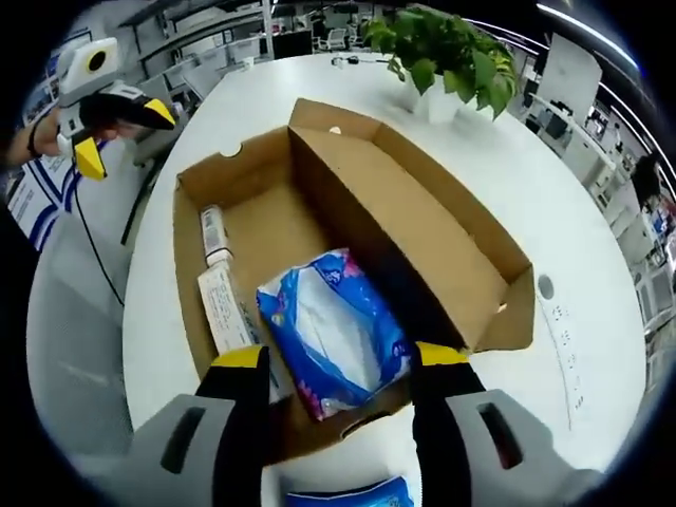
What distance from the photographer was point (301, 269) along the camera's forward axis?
0.575 feet

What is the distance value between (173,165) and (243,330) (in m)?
0.453

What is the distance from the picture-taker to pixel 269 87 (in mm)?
607

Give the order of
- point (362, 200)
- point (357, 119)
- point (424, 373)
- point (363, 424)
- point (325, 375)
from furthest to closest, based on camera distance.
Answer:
1. point (357, 119)
2. point (362, 200)
3. point (325, 375)
4. point (363, 424)
5. point (424, 373)

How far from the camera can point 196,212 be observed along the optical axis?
23.9cm

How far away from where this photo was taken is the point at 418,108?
1.395 ft

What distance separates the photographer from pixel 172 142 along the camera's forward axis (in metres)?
1.130

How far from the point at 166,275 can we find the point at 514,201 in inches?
22.09

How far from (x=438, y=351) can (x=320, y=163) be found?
0.605 feet

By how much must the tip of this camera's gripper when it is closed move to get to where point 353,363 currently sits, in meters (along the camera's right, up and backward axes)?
(-0.002, -0.022, -0.010)

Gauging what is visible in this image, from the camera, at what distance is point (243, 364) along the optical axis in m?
0.081

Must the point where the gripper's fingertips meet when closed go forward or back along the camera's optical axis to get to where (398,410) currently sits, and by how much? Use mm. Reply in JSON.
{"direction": "back", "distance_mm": 39}

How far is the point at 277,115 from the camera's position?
0.449 meters

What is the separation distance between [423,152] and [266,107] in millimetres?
457

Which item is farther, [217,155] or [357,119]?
[357,119]

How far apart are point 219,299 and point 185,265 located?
45 millimetres

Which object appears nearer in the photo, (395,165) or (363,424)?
(363,424)

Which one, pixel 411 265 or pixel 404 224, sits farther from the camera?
pixel 404 224

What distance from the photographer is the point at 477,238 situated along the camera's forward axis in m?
0.230

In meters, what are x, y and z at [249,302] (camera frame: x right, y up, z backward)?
(-0.091, -0.054, -0.209)

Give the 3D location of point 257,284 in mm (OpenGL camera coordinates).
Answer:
(-86, -37, -221)

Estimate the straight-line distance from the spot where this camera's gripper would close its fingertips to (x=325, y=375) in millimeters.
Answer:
37

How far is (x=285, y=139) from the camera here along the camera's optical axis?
0.248 meters

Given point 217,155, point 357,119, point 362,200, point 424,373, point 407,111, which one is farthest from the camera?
point 407,111

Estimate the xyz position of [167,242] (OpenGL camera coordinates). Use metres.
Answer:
(-0.256, 0.011, -0.260)

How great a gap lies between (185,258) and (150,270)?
0.158 m

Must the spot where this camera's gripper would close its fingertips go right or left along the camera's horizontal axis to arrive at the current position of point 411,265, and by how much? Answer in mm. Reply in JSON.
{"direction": "right", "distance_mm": 35}
